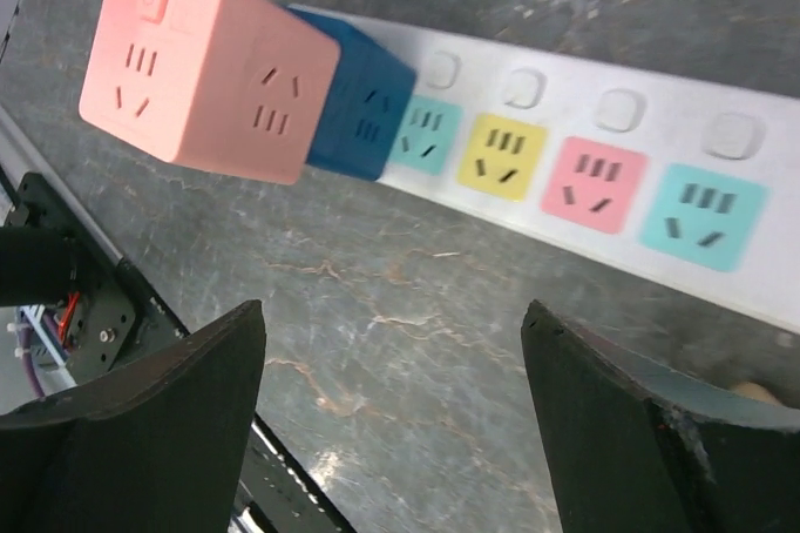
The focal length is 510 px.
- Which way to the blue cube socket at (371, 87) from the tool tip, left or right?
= left
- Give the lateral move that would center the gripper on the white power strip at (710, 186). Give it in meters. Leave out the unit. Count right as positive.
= +0.119
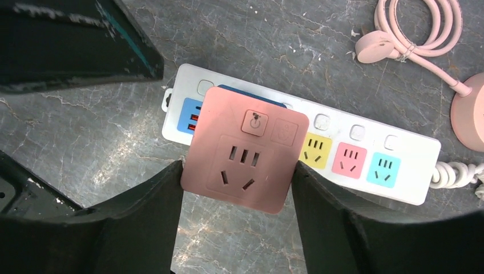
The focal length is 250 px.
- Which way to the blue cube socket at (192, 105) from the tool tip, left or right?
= left
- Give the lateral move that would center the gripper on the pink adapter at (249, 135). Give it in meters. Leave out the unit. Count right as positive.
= +0.006
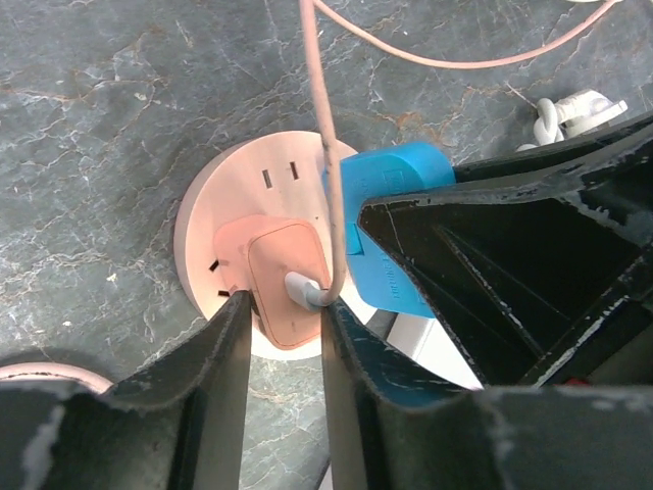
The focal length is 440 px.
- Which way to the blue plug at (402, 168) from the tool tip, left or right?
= right
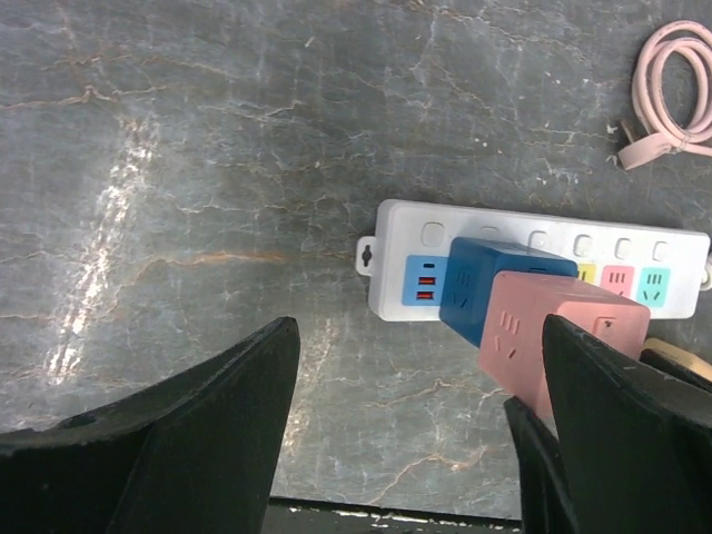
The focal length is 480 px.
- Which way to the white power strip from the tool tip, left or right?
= right
